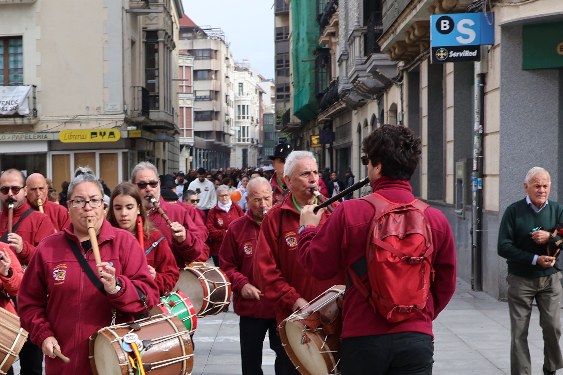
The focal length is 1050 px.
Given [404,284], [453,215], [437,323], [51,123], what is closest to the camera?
[404,284]

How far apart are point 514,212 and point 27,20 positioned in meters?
29.0

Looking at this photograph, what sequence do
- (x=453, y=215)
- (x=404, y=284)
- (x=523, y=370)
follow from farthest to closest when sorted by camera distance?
(x=453, y=215), (x=523, y=370), (x=404, y=284)

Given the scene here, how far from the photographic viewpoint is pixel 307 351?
219 inches

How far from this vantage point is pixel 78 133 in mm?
34953

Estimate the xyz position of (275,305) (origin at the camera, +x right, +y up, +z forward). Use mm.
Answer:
(-38, -703, 6244)

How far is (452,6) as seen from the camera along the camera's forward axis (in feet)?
54.1

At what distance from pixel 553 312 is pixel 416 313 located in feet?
15.0

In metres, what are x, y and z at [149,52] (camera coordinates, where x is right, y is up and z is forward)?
(-5.16, 5.26, 41.05)

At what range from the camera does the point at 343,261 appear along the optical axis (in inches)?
196

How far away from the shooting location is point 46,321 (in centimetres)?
525

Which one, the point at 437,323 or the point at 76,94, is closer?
the point at 437,323

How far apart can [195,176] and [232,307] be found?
20.2 m

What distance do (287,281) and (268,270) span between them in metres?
0.23

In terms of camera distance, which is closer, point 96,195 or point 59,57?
point 96,195

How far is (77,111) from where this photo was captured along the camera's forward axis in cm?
3565

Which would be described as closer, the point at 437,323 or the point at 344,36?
the point at 437,323

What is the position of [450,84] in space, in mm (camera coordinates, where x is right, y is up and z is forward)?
(2863, 1749, 18509)

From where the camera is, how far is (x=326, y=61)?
50247 millimetres

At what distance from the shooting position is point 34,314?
5.26 meters

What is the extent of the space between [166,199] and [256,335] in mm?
5044

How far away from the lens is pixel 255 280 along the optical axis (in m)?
6.39

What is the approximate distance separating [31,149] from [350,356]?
31.5 meters
